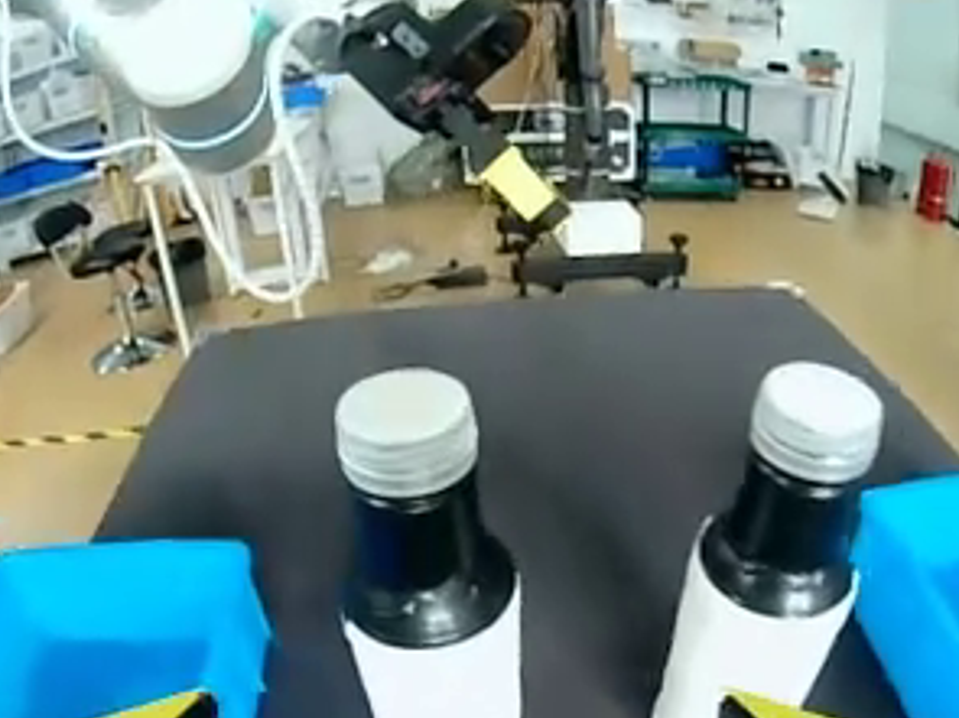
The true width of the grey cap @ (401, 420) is 1.4 inches.
